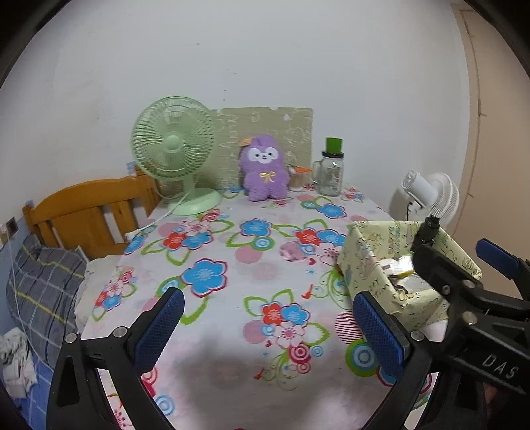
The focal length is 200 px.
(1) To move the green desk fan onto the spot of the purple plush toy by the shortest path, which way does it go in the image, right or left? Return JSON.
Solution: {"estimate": "right"}
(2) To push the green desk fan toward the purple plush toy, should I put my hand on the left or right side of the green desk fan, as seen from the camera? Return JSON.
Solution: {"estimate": "left"}
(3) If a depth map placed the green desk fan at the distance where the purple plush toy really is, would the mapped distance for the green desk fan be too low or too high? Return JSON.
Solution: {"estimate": "too high"}
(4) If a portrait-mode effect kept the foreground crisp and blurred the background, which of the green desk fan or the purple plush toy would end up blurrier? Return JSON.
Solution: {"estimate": "the purple plush toy"}
